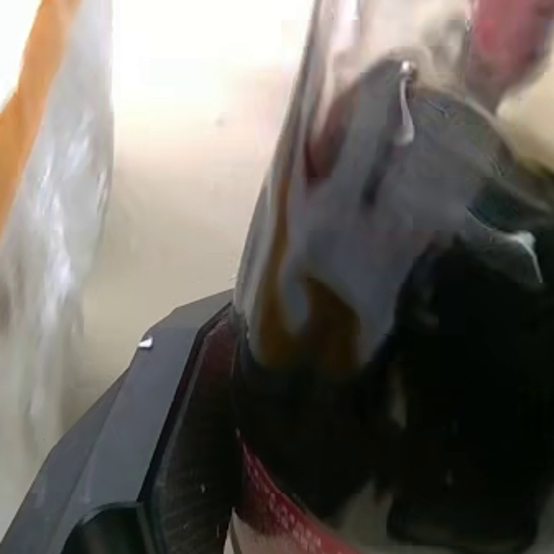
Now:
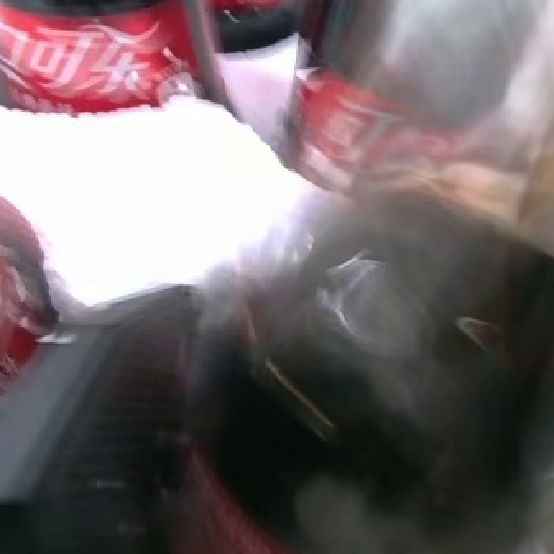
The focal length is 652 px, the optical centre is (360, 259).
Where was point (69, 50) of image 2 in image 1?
out of view
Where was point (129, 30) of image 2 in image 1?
out of view
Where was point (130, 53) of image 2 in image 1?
out of view
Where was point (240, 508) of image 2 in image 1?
moved
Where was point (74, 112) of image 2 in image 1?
out of view
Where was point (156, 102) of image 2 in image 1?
out of view
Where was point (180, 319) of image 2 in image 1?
on the gripper
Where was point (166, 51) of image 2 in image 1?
out of view
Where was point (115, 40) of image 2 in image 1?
out of view
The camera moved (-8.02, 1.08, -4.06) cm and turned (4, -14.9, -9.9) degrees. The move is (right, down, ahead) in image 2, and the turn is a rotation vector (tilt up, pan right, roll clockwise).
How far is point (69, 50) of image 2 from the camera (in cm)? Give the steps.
Match in image 1: out of view, so can't triangulate
Depth by eye ≈ 13.8 cm
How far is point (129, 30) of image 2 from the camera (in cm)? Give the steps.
Match in image 1: out of view, so can't triangulate
Depth by eye ≈ 13.8 cm
